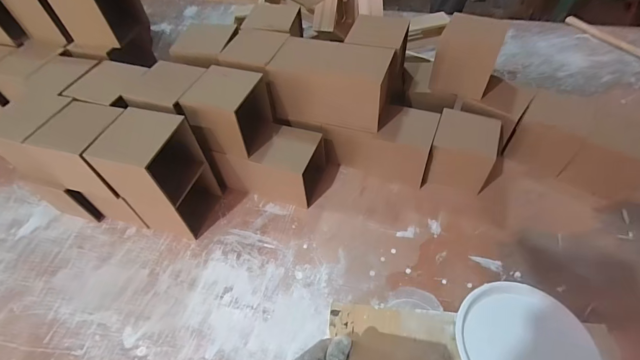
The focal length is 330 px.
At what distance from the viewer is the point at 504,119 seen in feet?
2.093

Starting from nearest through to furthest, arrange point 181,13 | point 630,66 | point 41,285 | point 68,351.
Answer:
1. point 68,351
2. point 41,285
3. point 630,66
4. point 181,13

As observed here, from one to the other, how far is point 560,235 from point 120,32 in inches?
36.57

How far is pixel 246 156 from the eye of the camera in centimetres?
61.0

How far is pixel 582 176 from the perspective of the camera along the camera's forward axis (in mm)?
646

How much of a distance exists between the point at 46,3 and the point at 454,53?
77.2 cm

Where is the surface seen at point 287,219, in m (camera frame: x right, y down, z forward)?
(-0.065, 0.078, 0.655)

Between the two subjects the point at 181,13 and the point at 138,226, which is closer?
the point at 138,226

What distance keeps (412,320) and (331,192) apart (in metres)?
0.283

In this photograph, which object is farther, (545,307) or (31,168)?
(31,168)

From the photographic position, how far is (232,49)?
0.658 m

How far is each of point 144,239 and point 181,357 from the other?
24.4 cm

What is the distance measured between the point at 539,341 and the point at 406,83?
0.526 meters

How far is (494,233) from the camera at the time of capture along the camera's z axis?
604 mm

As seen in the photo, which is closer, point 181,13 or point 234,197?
point 234,197

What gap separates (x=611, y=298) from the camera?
0.519 meters

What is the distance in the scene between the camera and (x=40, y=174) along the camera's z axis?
0.557 metres

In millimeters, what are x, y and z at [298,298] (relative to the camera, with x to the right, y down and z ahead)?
(-36, 200, 551)

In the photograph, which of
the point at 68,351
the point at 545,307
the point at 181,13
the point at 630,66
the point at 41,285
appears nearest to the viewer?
the point at 545,307

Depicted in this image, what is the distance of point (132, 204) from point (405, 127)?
526mm

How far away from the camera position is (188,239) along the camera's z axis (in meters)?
0.635

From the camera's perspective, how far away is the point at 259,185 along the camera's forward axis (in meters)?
0.665

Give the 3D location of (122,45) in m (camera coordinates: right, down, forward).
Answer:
(-0.400, -0.273, 0.665)
